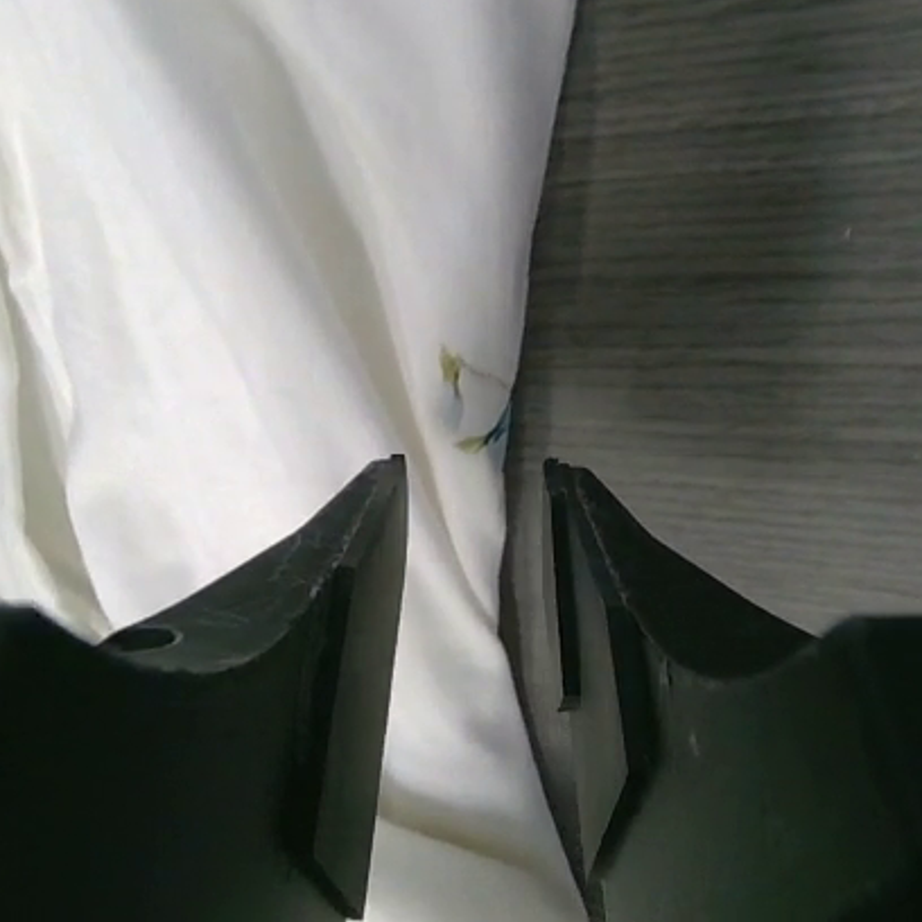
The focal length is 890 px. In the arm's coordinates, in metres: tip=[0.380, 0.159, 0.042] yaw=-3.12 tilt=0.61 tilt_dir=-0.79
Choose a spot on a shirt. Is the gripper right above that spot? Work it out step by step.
Shirt: pixel (218, 179)
Spot straight below the gripper: (512, 446)
Gap right in the image ≈ -0.046 m
Gap up in the image ≈ 0.047 m
Image right, in the arm's axes = (cos(yaw), sin(yaw)) = (cos(-3.12), sin(-3.12)) = (-1.000, -0.022)
Image up, in the arm's axes = (-sin(yaw), cos(yaw)) = (0.022, -1.000)
Move = gap right × image right + gap up × image up = -0.046 × (-1.000, -0.022) + 0.047 × (0.022, -1.000) = (0.047, -0.046) m
Target = tip + move = (0.380, 0.159) + (0.047, -0.046) = (0.427, 0.113) m
Length of the move = √(0.047² + (-0.046)²) = 0.066 m
Lined up (within 0.02 m)? 0.066 ≥ 0.02, so no
